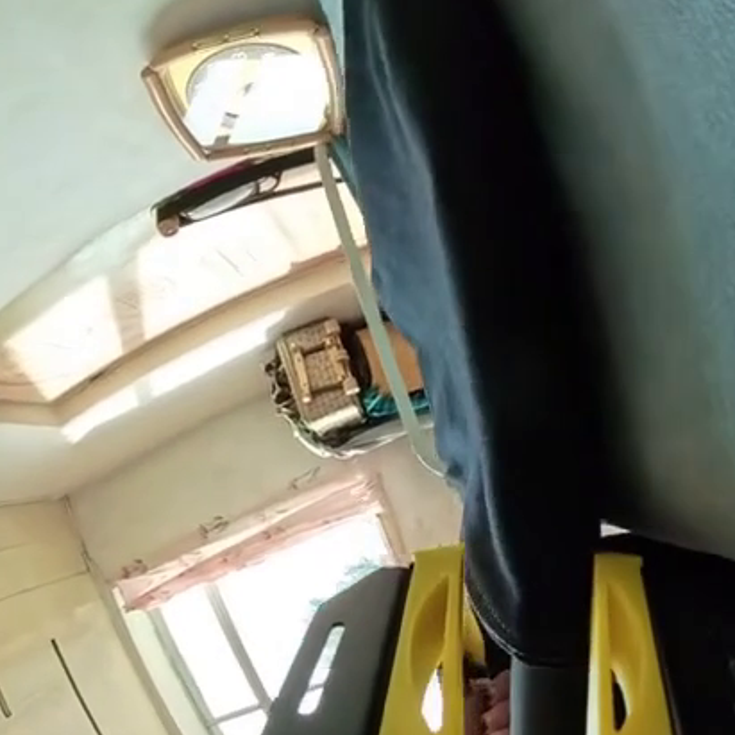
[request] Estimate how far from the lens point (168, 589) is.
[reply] approximately 15 ft
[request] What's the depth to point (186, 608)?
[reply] approximately 16 ft
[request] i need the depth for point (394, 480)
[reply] approximately 14 ft
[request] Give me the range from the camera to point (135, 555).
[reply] approximately 15 ft
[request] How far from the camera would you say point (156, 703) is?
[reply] approximately 15 ft
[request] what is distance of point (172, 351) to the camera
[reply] approximately 11 ft
